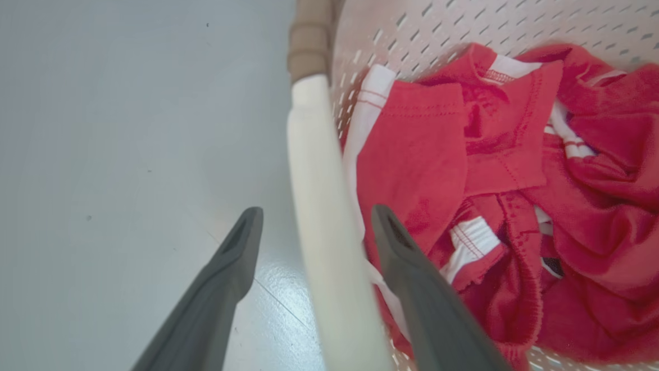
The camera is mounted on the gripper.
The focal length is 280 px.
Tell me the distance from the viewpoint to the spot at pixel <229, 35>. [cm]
17.9
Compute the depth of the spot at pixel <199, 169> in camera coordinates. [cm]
17.9
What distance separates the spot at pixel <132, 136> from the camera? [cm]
16.7
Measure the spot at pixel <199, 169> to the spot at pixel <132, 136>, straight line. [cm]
4.5
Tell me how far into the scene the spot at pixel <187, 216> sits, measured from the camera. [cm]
17.7
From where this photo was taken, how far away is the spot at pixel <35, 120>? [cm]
15.6
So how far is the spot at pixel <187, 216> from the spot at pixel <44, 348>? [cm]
13.1
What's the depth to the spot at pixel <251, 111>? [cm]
18.4
